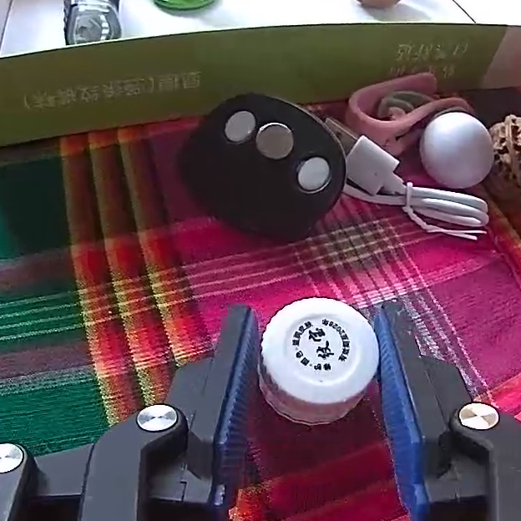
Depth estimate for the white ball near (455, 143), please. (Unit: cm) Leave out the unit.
16.6

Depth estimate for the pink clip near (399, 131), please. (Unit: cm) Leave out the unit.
17.1

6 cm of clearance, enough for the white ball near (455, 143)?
Yep

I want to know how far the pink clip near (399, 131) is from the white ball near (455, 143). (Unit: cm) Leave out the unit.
1.9

